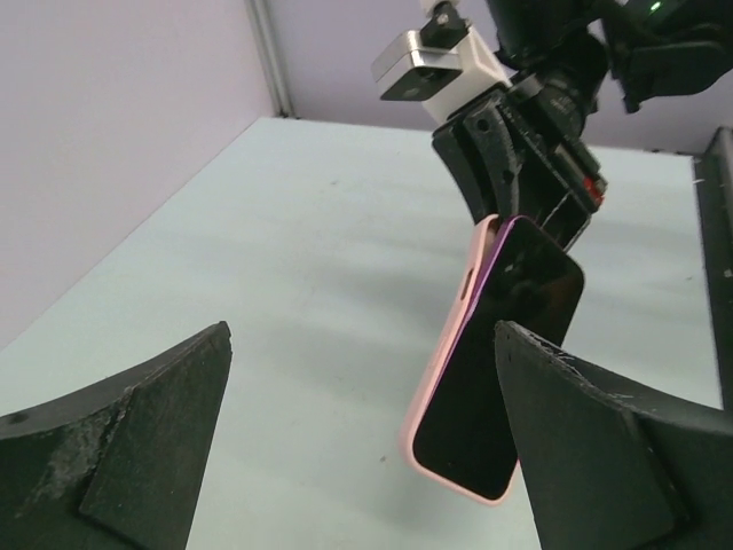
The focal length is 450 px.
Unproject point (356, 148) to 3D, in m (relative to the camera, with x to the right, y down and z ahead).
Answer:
(-0.022, -0.213, 0.732)

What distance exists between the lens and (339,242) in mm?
570

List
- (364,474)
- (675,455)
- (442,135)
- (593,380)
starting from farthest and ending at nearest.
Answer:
1. (364,474)
2. (442,135)
3. (593,380)
4. (675,455)

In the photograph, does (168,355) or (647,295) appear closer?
(168,355)

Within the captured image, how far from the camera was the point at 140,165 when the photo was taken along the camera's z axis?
0.619 metres

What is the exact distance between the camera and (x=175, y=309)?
0.518m

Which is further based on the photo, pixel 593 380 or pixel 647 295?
pixel 647 295

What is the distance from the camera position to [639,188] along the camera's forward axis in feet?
1.888

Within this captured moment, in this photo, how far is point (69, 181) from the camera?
53.4cm

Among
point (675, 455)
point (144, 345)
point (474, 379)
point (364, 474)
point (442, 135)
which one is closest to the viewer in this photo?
point (675, 455)

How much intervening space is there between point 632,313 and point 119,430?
0.469 metres

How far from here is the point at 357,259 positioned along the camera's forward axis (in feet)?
1.779

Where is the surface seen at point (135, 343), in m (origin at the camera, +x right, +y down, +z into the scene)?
(-0.258, 0.071, 0.489)

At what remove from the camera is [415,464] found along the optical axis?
211 millimetres

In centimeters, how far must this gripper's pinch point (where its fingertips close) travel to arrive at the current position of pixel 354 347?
30.5

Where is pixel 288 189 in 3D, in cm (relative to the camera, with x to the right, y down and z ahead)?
(-12.3, -13.3, 66.9)

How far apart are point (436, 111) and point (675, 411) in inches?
9.97

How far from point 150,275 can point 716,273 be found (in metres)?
0.653

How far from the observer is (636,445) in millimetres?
73

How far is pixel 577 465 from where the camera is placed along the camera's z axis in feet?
0.308

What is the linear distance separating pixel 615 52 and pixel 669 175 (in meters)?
0.385

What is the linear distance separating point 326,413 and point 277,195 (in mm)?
370

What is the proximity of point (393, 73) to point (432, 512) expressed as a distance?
0.306 m

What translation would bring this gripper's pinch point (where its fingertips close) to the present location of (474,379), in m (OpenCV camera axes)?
(0.055, 0.034, 0.078)

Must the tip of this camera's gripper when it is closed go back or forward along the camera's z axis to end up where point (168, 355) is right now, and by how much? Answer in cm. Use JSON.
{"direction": "back", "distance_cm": 3.5}

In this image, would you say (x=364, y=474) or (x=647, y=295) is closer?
(x=364, y=474)

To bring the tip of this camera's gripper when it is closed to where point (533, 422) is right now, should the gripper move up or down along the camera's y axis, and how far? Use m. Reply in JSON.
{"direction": "down", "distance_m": 0.021}
